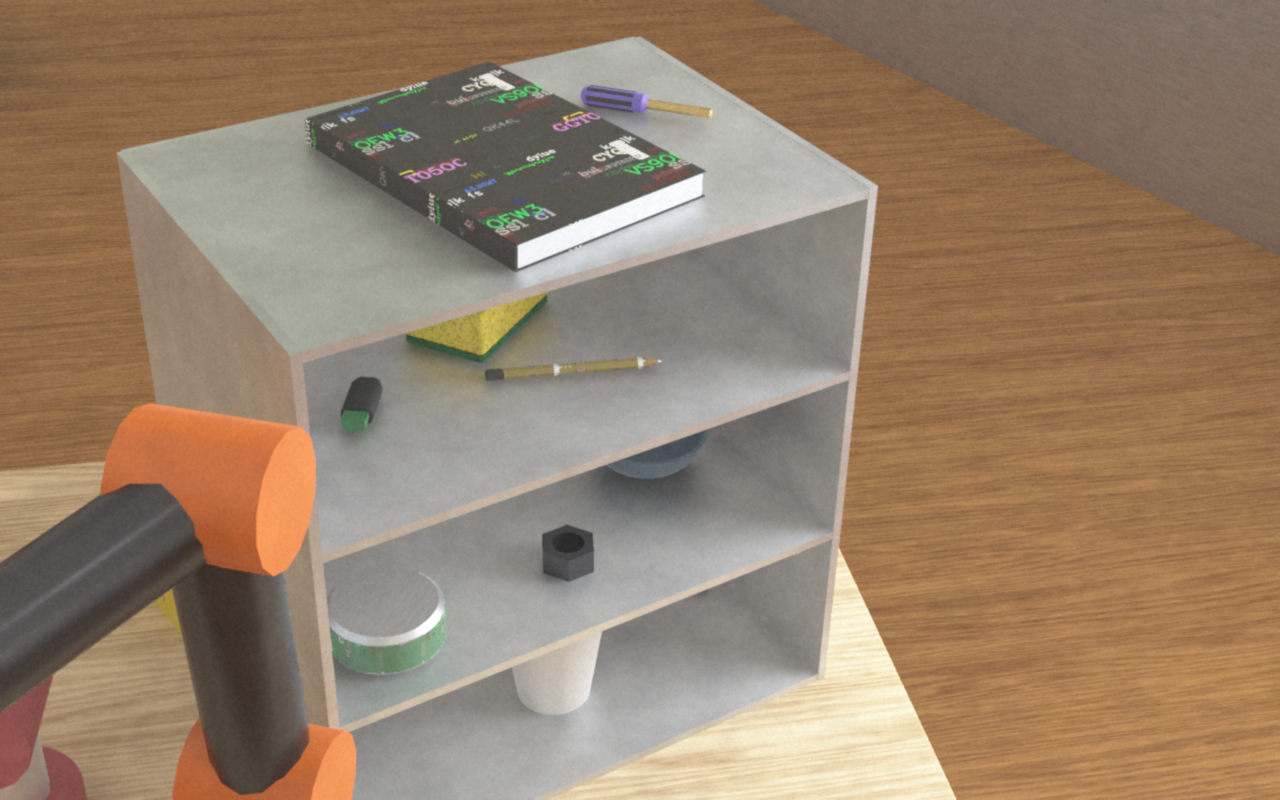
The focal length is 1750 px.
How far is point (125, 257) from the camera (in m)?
3.510
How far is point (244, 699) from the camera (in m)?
1.046
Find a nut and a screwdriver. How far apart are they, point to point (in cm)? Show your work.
Nut: pixel (568, 553), depth ≈ 131.2 cm
Screwdriver: pixel (635, 102), depth ≈ 129.3 cm
Offset in the image plane ≈ 33.8 cm
Depth offset = 131.2 - 129.3 = 1.9 cm
Total distance = √(offset in the image plane² + depth offset²) = √(33.8² + 1.9²) = 33.9 cm
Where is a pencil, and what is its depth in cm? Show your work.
Pixel: (569, 368)
Edges: (485, 375), (661, 361)
Size in pixels = √((661 - 485)² + (375 - 361)²) = 177 px
True size ≈ 13.0 cm
Distance = focal length · true size / size in pixels = 1750 · 13.0 / 177 = 128.5 cm
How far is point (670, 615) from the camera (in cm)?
151.5
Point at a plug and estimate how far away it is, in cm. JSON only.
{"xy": [361, 403], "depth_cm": 121.7}
